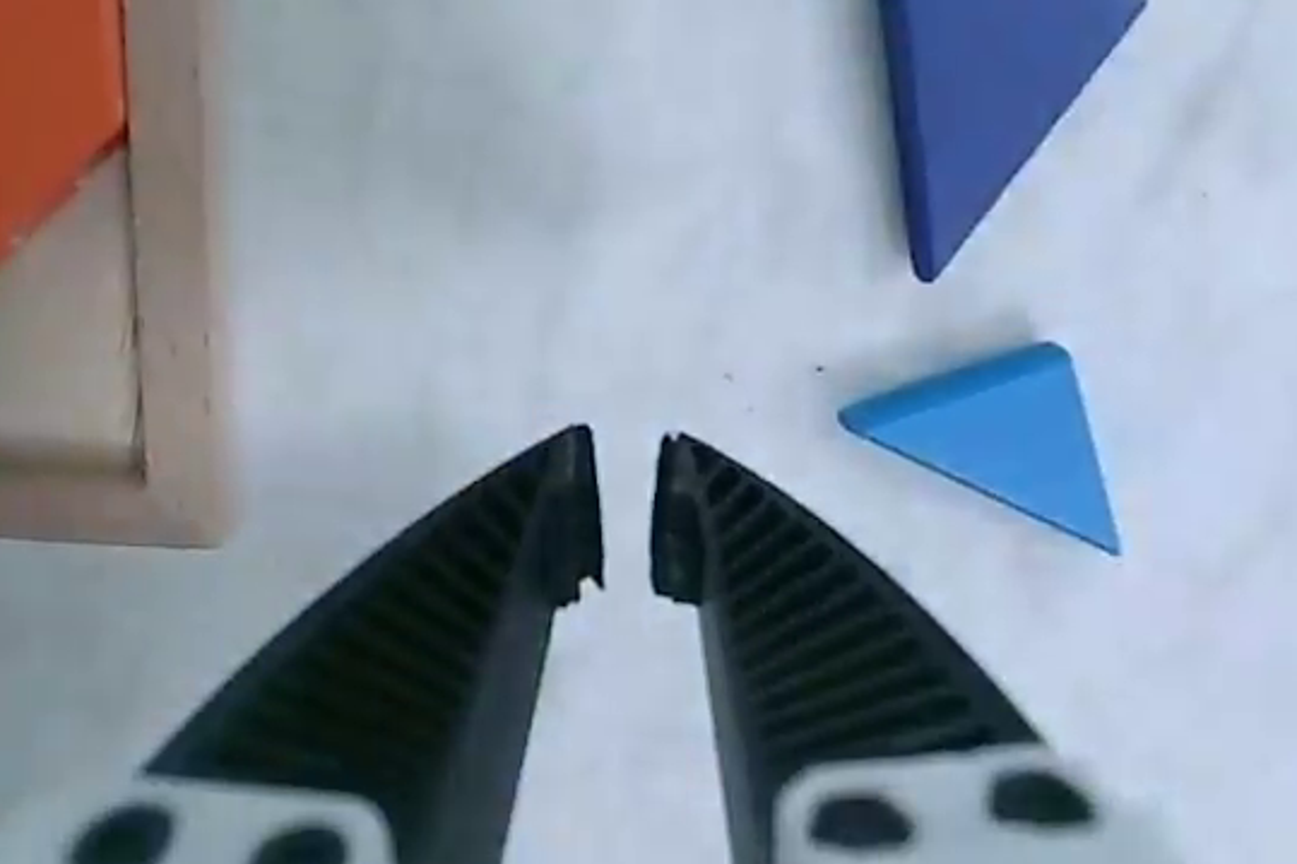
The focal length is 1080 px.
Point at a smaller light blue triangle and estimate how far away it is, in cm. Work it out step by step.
Location: (999, 436)
Edge pixels: (976, 490), (1046, 342)
Size in the image = √((1046 − 976)² + (490 − 342)²) = 164 px
True size ≈ 2.4 cm
Distance = focal length × true size / size in the image = 1080 × 2.4 / 164 = 15.8 cm
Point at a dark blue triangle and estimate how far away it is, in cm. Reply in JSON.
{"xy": [973, 6], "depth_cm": 14.7}
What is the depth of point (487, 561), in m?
0.107
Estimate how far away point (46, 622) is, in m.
0.172
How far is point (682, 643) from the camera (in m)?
0.175
